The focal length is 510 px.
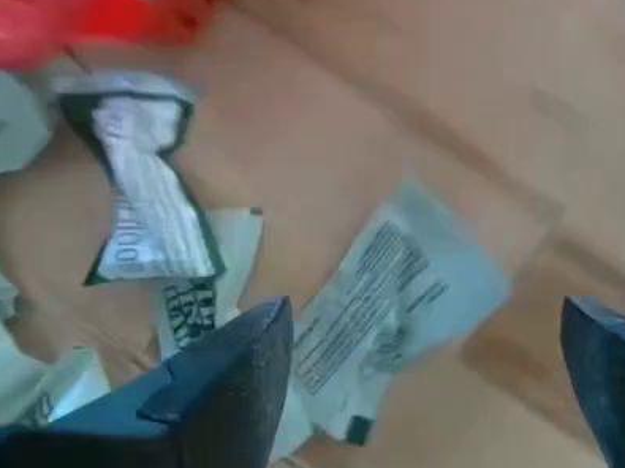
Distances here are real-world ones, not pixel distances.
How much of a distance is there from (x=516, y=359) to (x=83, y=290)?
108 mm

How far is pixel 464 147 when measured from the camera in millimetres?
115

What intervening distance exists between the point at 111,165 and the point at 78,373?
5.2 cm

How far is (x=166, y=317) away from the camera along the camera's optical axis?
5.16 inches

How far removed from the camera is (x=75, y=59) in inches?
5.15

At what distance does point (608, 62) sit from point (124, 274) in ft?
0.397

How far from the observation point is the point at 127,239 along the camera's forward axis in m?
0.123

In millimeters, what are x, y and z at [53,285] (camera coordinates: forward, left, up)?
(138, 64, -13)

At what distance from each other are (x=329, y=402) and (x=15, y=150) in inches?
3.82

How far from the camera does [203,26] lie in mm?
123

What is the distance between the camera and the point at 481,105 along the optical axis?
11.3cm

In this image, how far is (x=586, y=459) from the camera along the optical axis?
116 millimetres

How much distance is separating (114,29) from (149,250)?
0.048 m

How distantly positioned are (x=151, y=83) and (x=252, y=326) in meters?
0.068

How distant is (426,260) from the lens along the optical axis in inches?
4.60

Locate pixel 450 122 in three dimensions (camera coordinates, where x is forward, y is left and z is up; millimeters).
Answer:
(115, -32, 26)

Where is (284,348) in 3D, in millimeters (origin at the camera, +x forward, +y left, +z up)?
(102, 5, -22)

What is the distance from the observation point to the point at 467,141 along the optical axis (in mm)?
114
